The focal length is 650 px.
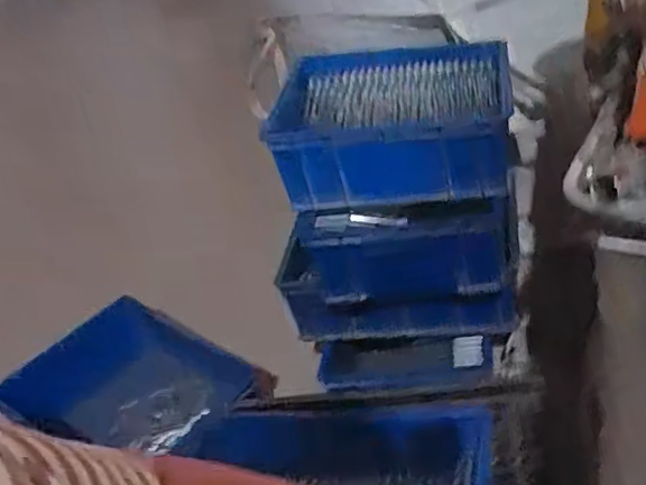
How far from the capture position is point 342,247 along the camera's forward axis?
101.3 centimetres

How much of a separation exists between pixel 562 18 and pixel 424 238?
470 millimetres

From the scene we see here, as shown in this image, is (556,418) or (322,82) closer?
(556,418)

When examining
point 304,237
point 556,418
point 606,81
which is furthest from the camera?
point 304,237

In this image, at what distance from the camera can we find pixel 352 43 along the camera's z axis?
128.7 cm

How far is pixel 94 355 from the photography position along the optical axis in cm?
142.2

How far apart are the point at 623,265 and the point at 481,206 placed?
1.244 feet

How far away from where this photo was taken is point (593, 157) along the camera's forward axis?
1.946ft

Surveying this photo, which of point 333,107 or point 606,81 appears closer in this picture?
point 606,81

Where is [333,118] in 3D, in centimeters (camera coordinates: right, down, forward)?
(2.5, -19.9, 108.2)

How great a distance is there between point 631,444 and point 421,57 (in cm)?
71.1

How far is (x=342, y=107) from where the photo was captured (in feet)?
3.477

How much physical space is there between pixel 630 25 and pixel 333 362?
862 millimetres

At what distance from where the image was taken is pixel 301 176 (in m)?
0.974

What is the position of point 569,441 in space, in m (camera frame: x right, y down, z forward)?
(0.326, 0.265, 0.799)

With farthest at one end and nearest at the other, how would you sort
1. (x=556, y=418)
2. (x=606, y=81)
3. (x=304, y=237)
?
1. (x=304, y=237)
2. (x=556, y=418)
3. (x=606, y=81)

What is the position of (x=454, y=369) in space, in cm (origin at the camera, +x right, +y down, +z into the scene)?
(24.1, 23.1, 114.3)

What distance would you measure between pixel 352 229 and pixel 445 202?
0.148 metres

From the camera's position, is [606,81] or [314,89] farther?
[314,89]

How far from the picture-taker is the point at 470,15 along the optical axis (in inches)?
43.94

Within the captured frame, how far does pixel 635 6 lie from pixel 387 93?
477 mm

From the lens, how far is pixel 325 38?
1.331 meters

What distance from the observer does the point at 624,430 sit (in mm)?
425
